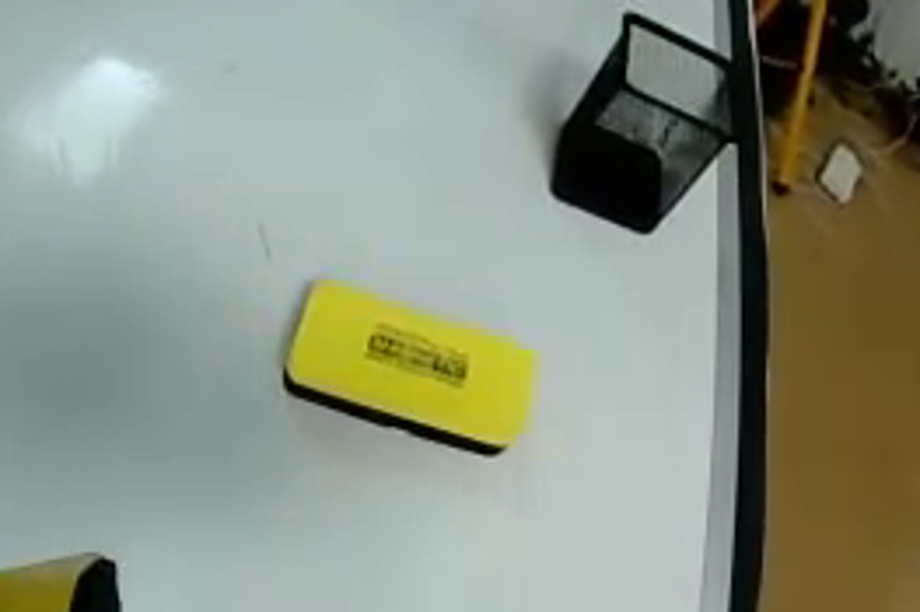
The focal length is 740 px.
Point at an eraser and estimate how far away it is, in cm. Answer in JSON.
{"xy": [407, 368], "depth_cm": 31.9}
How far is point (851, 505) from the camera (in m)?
1.411
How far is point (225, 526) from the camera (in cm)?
27.0
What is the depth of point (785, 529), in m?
1.319
